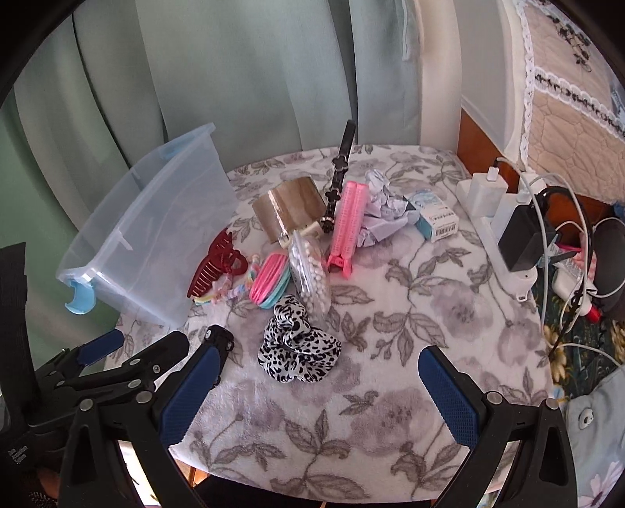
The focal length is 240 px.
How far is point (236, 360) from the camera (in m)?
0.244
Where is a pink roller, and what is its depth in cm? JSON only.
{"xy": [348, 223], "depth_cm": 24.4}
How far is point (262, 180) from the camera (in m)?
0.452
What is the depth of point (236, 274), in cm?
31.0
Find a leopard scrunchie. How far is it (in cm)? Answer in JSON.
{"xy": [297, 344], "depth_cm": 19.8}
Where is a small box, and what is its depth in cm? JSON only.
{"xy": [434, 219], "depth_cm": 26.1}
